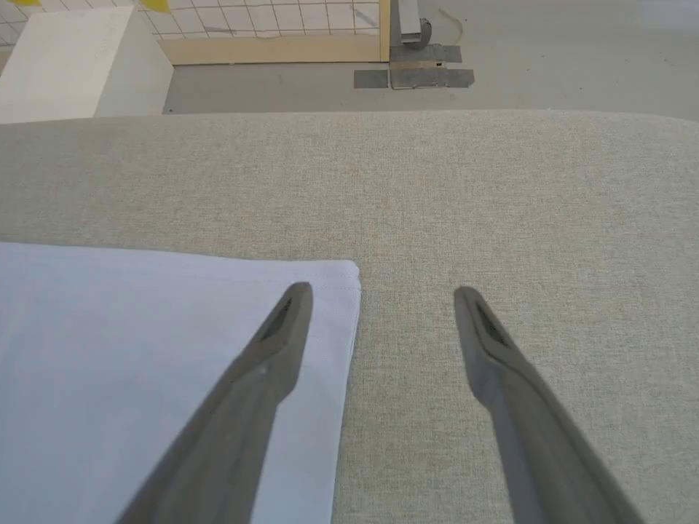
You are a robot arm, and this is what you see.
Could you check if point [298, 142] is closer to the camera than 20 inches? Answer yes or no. Yes
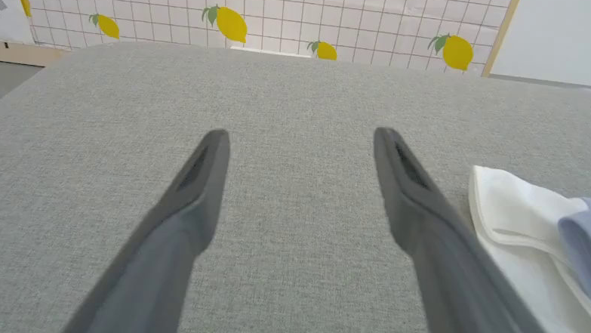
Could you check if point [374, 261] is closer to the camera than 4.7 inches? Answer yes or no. No
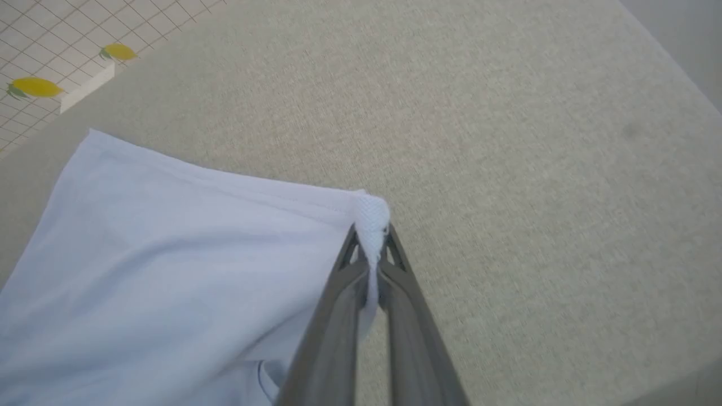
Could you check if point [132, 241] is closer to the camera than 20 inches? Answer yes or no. Yes
